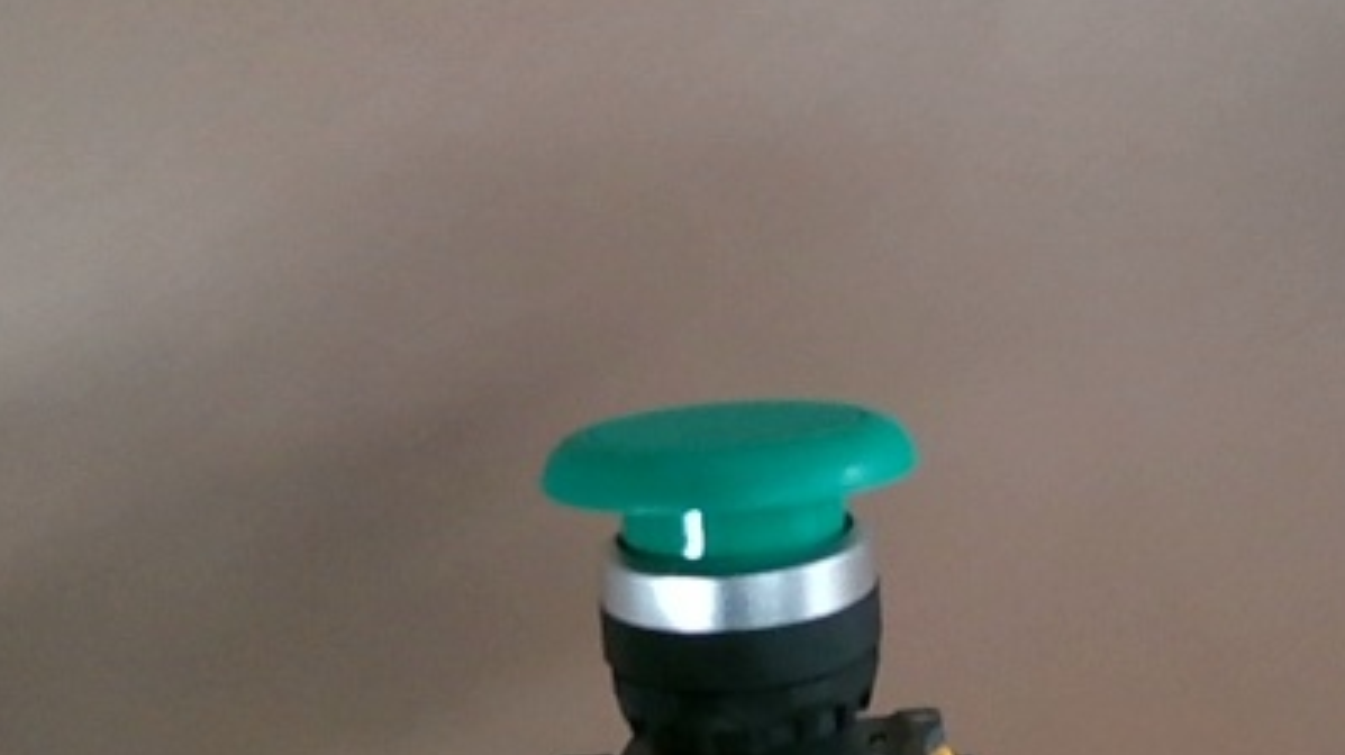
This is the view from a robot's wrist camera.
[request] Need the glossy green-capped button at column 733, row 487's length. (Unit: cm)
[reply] 3.3
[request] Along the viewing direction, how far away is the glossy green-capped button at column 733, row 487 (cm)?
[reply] 12.5
